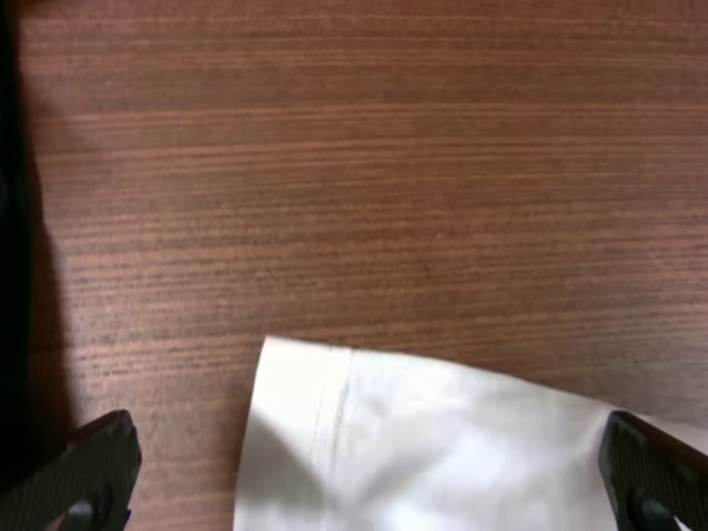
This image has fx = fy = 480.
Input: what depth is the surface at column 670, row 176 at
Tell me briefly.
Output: Depth: 16.1 centimeters.
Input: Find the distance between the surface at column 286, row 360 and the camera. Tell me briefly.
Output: 14.0 centimeters from the camera.
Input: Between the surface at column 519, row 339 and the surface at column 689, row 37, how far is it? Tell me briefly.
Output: Somewhere around 13.7 centimeters.
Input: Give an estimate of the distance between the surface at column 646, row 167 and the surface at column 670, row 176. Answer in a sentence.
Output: The distance is about 0.9 centimeters.
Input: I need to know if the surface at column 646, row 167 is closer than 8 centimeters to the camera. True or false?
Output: false
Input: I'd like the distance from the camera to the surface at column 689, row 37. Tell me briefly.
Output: 17.5 centimeters or so.
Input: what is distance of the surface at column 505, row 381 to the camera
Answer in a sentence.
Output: The depth is 13.8 centimeters.
